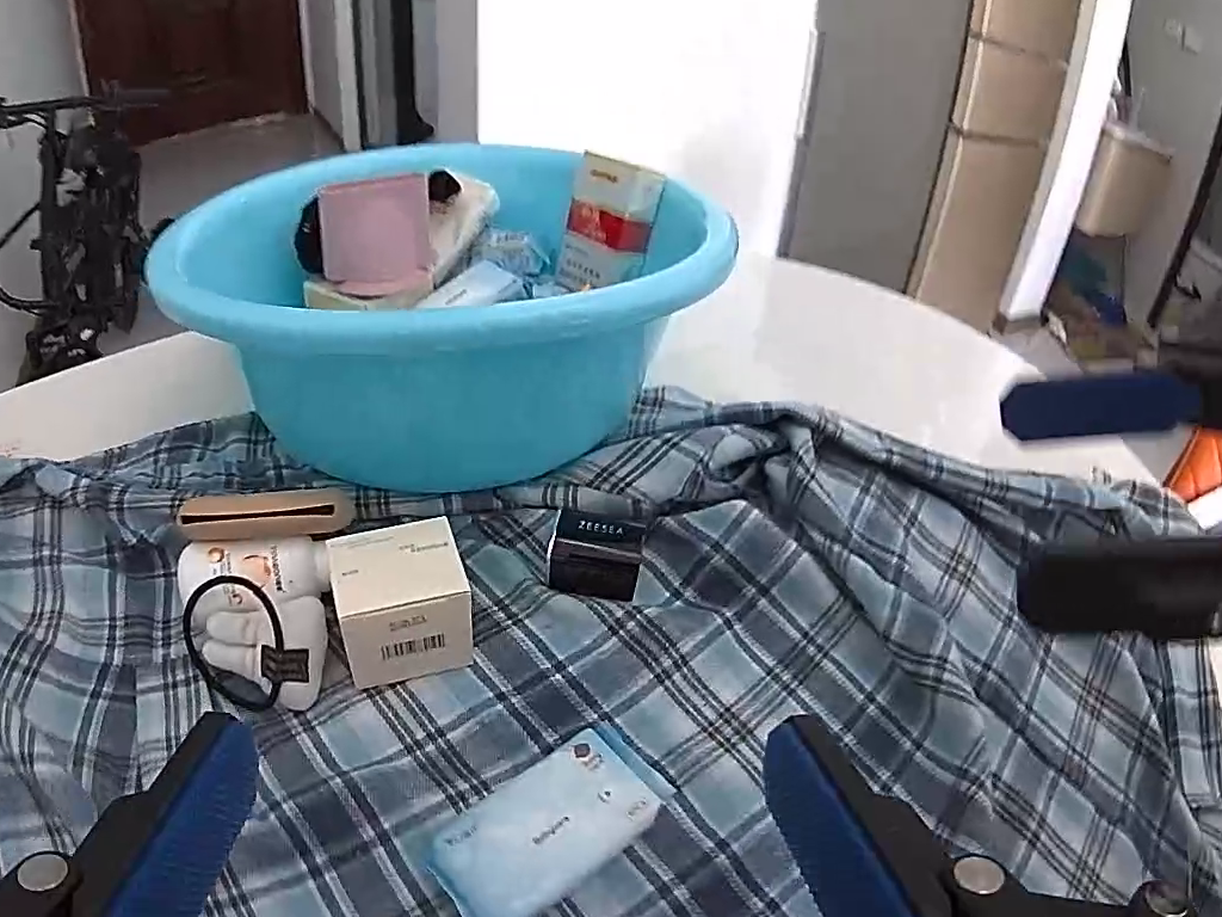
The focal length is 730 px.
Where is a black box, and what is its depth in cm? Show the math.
Location: (599, 549)
Edges: (548, 547), (639, 563)
Size in the image = sqrt((639 - 548)^2 + (563 - 547)^2) = 92 px
True size ≈ 4.0 cm
Distance from the camera = focal length * true size / size in the image = 730 * 4.0 / 92 = 31.7 cm
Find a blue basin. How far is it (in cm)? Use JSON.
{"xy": [440, 419], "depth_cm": 30.7}
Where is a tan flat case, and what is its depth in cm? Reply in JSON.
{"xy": [266, 514], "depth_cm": 28.9}
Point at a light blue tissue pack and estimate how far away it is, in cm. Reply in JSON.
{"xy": [541, 824], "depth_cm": 23.5}
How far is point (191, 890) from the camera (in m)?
0.086
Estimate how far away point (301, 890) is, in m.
0.234
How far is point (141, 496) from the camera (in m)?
0.343
